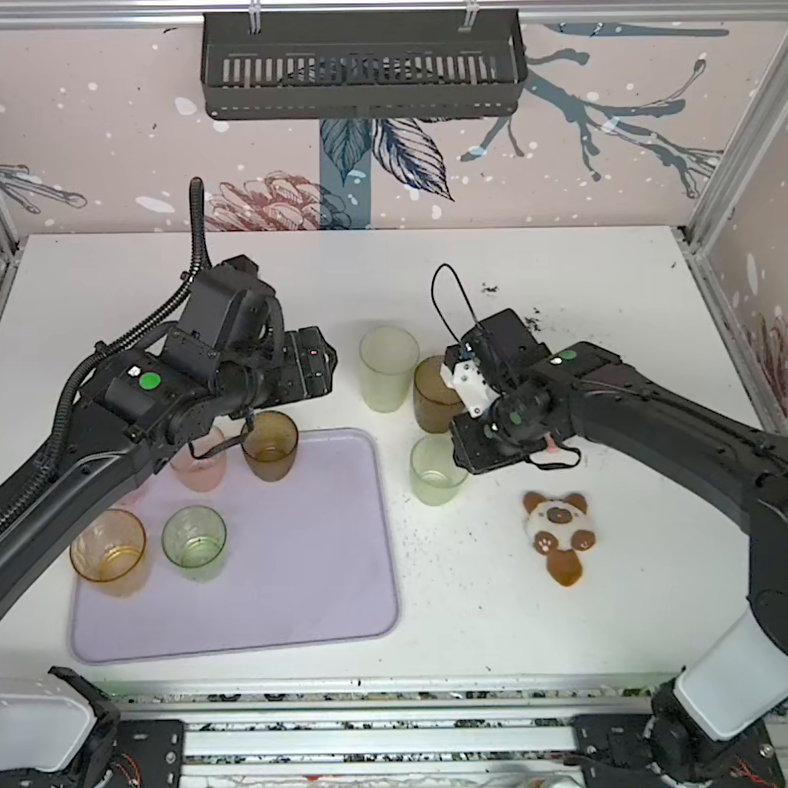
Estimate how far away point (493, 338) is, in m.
0.727
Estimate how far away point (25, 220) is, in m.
1.237
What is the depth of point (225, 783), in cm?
73.2
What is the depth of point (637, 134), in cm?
112.8
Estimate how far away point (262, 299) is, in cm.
58.0
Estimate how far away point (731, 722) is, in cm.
60.6
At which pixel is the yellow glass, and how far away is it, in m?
(108, 549), 0.877 m
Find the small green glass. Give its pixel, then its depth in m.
(193, 536), 0.885 m
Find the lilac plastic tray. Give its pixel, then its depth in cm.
(310, 554), 88.6 cm
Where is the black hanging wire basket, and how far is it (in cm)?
(471, 65), 95.2 cm
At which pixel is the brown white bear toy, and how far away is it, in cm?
(561, 528), 87.6 cm
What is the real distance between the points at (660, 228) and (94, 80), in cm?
94.5
